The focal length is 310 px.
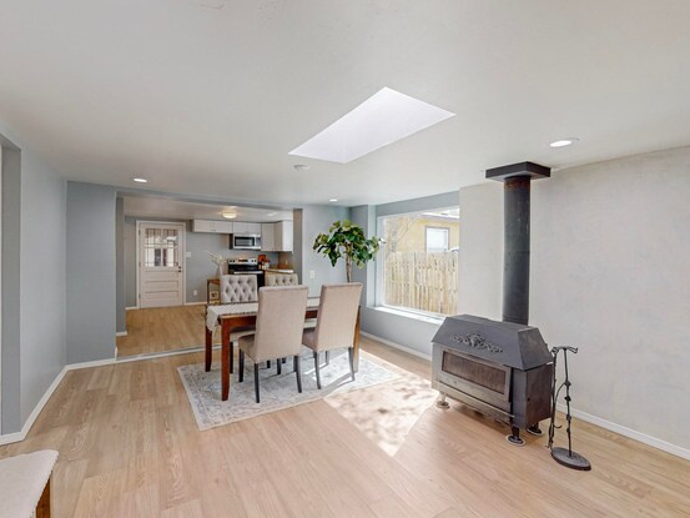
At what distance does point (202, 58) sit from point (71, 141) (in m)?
1.70

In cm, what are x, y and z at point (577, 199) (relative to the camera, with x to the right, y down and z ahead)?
(202, -52, 286)

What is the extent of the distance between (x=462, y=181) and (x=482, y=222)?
530 mm

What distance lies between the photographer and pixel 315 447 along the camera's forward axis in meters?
2.22

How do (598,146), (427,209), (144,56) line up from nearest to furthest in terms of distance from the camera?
1. (144,56)
2. (598,146)
3. (427,209)

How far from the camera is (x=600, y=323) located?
8.92ft

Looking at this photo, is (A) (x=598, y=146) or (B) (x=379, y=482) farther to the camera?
(A) (x=598, y=146)

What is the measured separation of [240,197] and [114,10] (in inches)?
139

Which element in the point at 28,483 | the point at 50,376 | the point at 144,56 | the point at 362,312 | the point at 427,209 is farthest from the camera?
the point at 362,312

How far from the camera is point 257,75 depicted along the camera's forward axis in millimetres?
1370

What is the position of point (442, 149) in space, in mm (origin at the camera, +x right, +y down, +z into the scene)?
(733, -838, 2430)

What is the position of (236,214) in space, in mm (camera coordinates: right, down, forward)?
(-2290, -936, 6394)

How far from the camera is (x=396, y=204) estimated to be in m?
4.87

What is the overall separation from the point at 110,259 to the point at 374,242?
328 centimetres

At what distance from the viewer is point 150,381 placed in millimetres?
3190

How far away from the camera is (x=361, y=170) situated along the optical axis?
304 centimetres

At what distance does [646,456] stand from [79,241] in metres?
5.53

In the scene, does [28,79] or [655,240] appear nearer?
[28,79]

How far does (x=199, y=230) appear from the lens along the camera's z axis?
7.26 metres

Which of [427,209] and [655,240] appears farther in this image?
[427,209]

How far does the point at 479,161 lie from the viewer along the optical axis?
108 inches

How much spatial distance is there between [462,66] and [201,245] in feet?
24.9

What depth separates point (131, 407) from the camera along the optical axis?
264 cm
